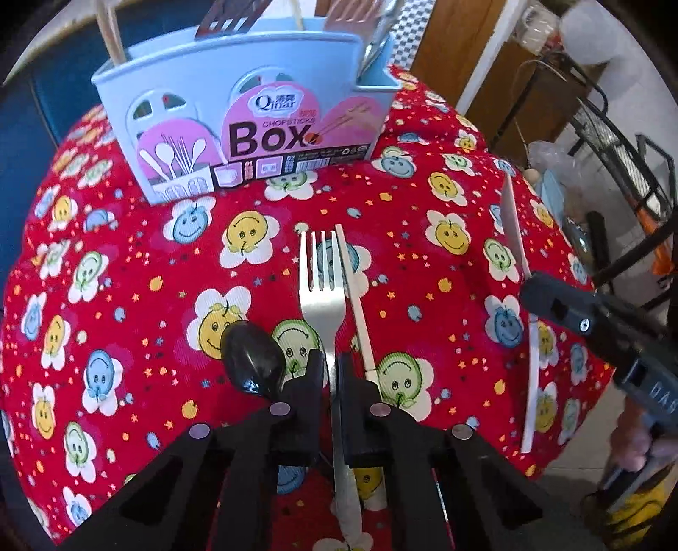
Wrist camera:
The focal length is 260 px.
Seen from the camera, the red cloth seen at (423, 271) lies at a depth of 155mm.
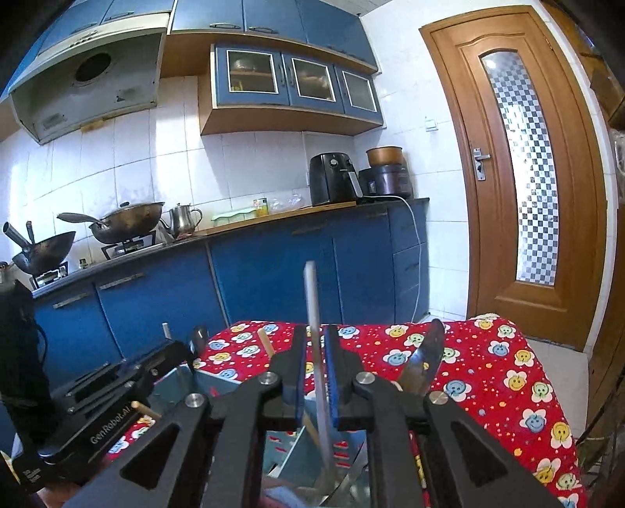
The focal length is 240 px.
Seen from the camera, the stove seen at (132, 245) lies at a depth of 710mm.
